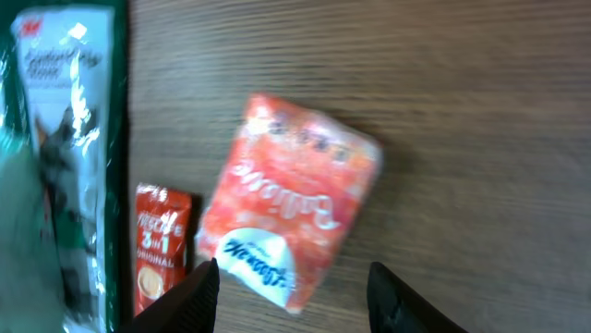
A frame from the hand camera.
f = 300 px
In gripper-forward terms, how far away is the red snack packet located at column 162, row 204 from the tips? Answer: 2.4 in
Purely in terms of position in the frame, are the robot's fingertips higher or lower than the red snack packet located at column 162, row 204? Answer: lower
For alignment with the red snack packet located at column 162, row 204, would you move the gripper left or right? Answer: left
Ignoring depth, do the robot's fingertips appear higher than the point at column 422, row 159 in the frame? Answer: no
